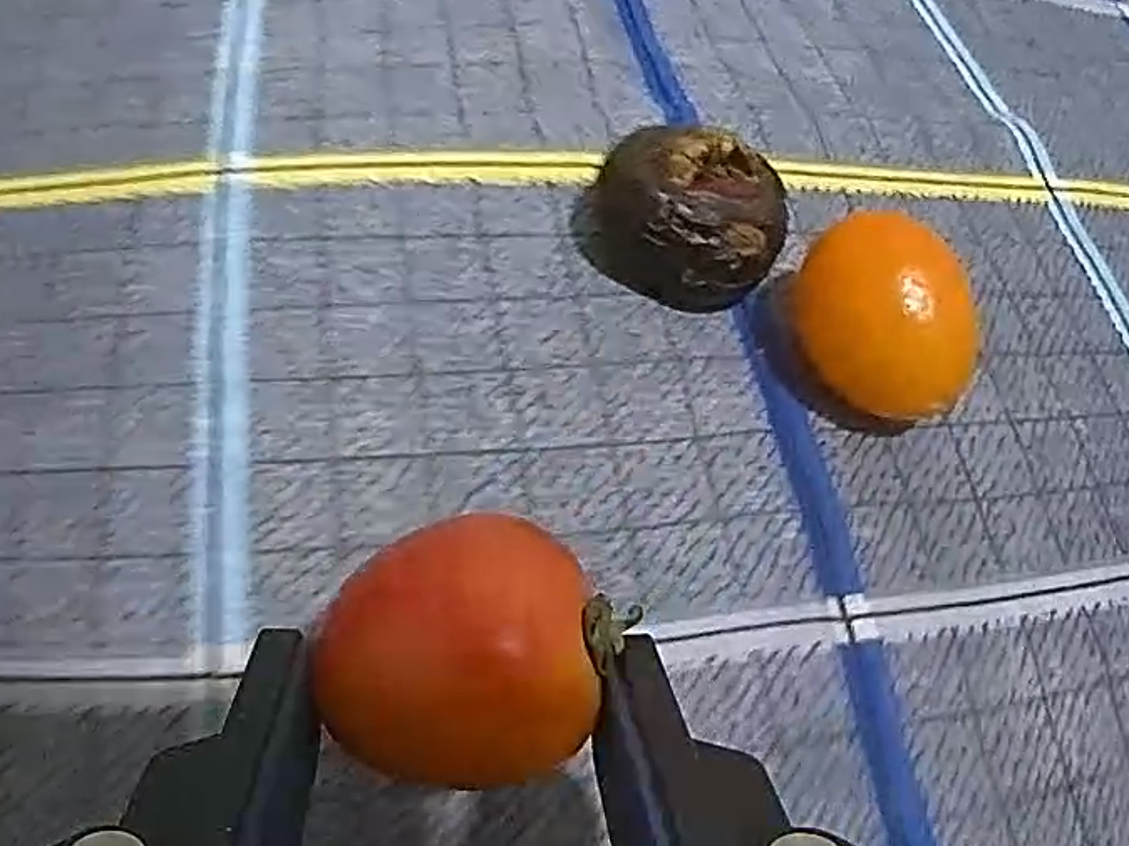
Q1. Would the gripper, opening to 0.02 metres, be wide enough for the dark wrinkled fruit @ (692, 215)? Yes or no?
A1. no

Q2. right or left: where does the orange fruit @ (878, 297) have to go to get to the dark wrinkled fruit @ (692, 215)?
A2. left

